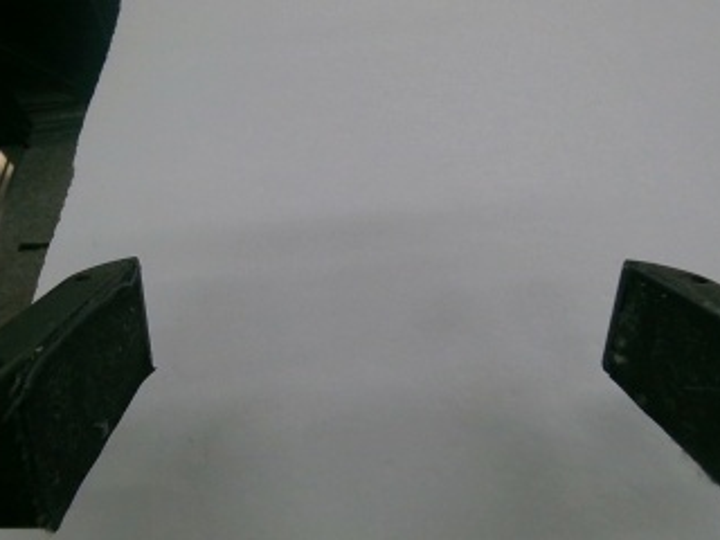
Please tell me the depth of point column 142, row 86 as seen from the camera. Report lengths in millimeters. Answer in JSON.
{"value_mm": 243}
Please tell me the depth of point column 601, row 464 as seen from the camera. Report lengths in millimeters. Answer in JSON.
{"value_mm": 134}
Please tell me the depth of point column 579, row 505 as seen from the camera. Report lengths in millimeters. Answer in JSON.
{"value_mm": 129}
